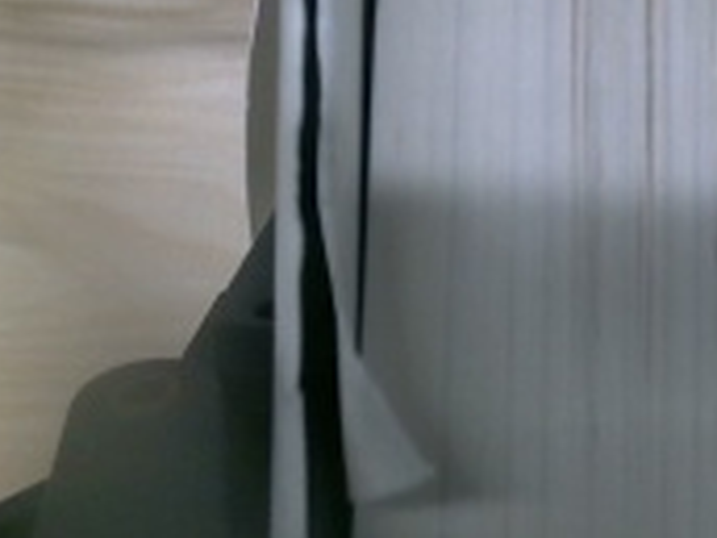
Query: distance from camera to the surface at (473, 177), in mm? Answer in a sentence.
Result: Along the camera's viewing axis, the surface at (473, 177) is 67 mm out.
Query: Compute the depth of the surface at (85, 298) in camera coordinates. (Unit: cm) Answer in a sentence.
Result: The estimated depth of the surface at (85, 298) from the camera is 26.9 cm.
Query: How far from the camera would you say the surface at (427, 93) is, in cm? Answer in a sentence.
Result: The surface at (427, 93) has a depth from the camera of 6.8 cm.
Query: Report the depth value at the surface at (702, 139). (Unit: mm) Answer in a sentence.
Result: The estimated depth of the surface at (702, 139) from the camera is 64 mm.
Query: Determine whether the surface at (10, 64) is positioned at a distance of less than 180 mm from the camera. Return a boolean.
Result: False
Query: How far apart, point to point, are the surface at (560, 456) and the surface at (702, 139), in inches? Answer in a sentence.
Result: A string stretched from the surface at (560, 456) to the surface at (702, 139) would measure 1.0 in.
